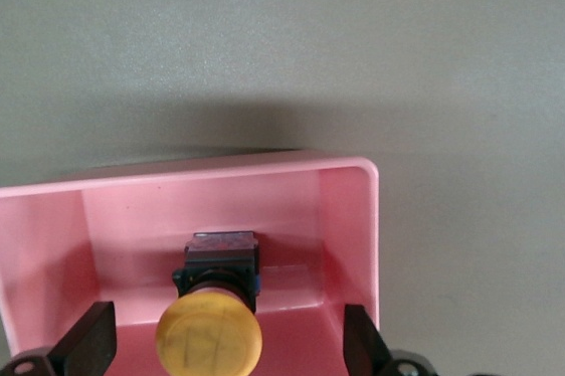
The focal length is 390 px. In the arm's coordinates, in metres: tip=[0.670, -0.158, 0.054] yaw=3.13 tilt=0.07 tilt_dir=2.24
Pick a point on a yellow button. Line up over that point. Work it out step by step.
Yellow button: at (208, 342)
Where the gripper would land: (233, 314)
Offset right in the picture ≈ -0.008 m
Offset up in the picture ≈ 0.005 m, after correcting for the viewing angle (in raw pixels, the point is below the landing spot)
Picture right, in the arm's axes = (cos(yaw), sin(yaw)) = (cos(3.13), sin(3.13)) = (-1.000, 0.012)
Picture up, in the arm's axes = (-sin(yaw), cos(yaw)) = (-0.012, -1.000)
Move = offset right * picture right + offset up * picture up = -0.008 * (-1.000, 0.012) + 0.005 * (-0.012, -1.000) = (0.008, -0.005) m
Target = tip + move = (0.670, -0.158) + (0.008, -0.005) = (0.678, -0.163) m
Length of the move = sqrt(0.008^2 + (-0.005)^2) = 0.009 m
Lined up before the move (within 0.02 m)? 0.009 < 0.02, so yes
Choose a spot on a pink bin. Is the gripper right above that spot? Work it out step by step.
Pink bin: at (177, 172)
Where the gripper would land: (233, 314)
Offset right in the picture ≈ -0.020 m
Offset up in the picture ≈ 0.063 m
Picture right, in the arm's axes = (cos(yaw), sin(yaw)) = (cos(3.13), sin(3.13)) = (-1.000, 0.012)
Picture up, in the arm's axes = (-sin(yaw), cos(yaw)) = (-0.012, -1.000)
Move = offset right * picture right + offset up * picture up = -0.020 * (-1.000, 0.012) + 0.063 * (-0.012, -1.000) = (0.019, -0.063) m
Target = tip + move = (0.670, -0.158) + (0.019, -0.063) = (0.689, -0.221) m
Length of the move = sqrt(0.019^2 + (-0.063)^2) = 0.066 m
Lined up (within 0.02 m)? 0.066 >= 0.02, so no
